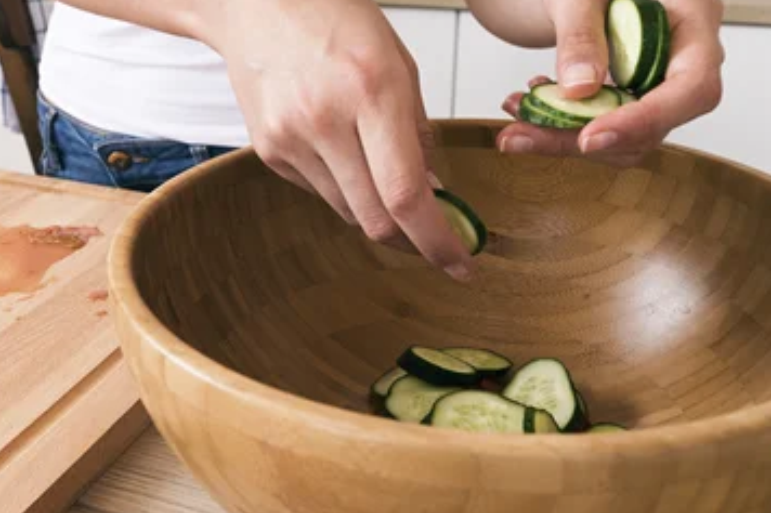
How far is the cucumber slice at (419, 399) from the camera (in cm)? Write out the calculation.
Edges: (383, 407), (456, 389)
Actual span: about 4.2 cm
Span in the image = sqrt((456 - 383)^2 + (407 - 389)^2) = 75 px
Focal length: about 940 px
Distance = focal length * actual span / span in the image = 940 * 4.2 / 75 = 52.6 cm
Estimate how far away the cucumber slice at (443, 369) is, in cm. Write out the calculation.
Edges: (403, 351), (474, 385)
Actual span: about 4.4 cm
Span in the image = sqrt((474 - 403)^2 + (385 - 351)^2) = 79 px
Distance = focal length * actual span / span in the image = 940 * 4.4 / 79 = 52.4 cm
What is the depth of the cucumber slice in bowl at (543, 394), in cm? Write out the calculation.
Edges: (512, 375), (583, 418)
Actual span: about 4.7 cm
Span in the image = sqrt((583 - 512)^2 + (418 - 375)^2) = 83 px
Distance = focal length * actual span / span in the image = 940 * 4.7 / 83 = 53.2 cm
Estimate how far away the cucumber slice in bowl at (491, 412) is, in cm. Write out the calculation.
Edges: (426, 418), (557, 425)
Actual span: about 6.6 cm
Span in the image = sqrt((557 - 426)^2 + (425 - 418)^2) = 131 px
Distance = focal length * actual span / span in the image = 940 * 6.6 / 131 = 47.4 cm
